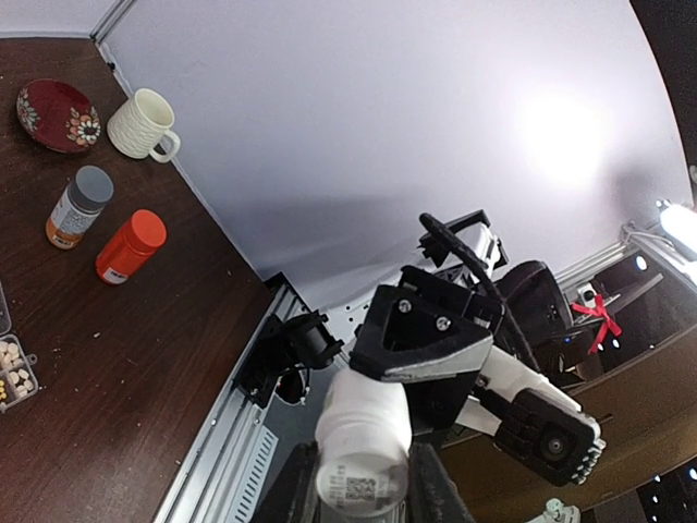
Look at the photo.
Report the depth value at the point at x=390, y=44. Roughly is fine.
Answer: about 56 centimetres
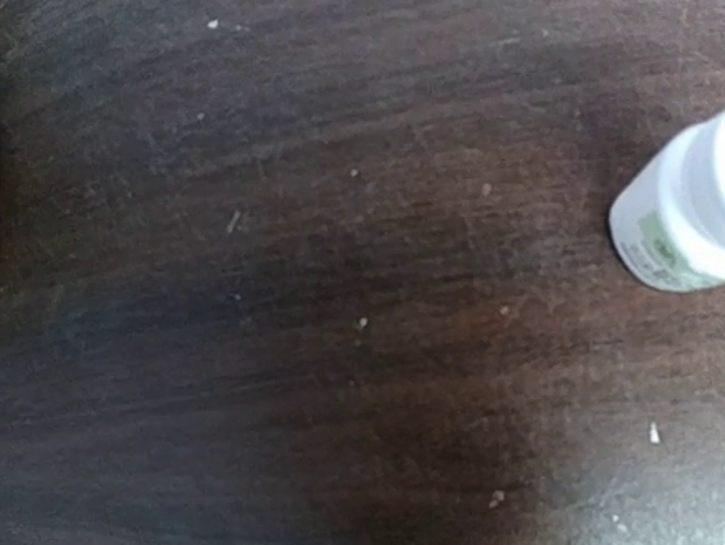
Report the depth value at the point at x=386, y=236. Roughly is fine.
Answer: about 13 centimetres
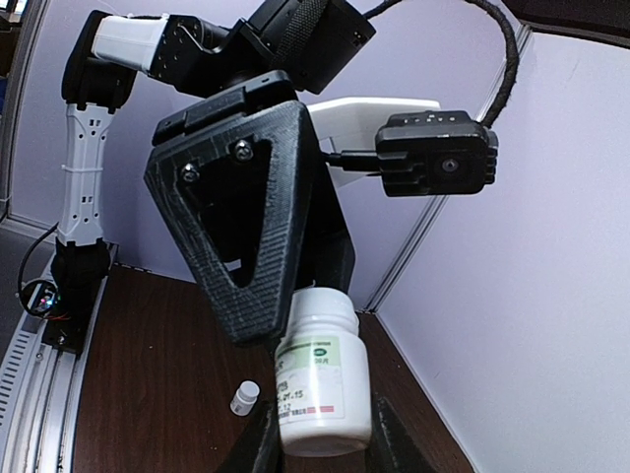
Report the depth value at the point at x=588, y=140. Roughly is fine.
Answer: about 53 centimetres
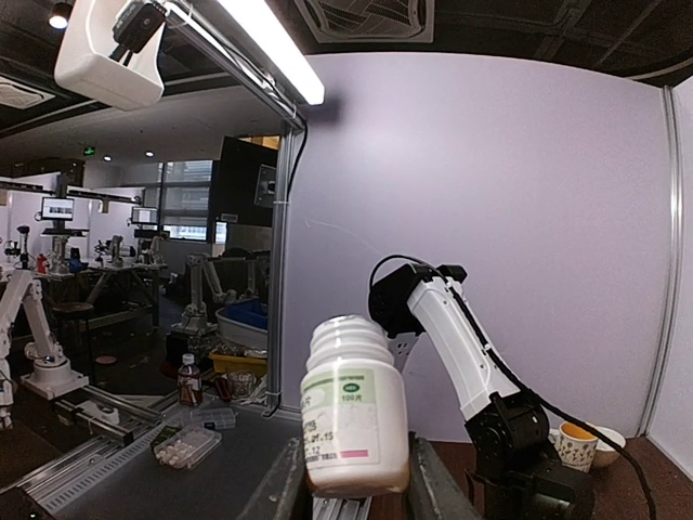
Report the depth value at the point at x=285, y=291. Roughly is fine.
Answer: about 88 centimetres
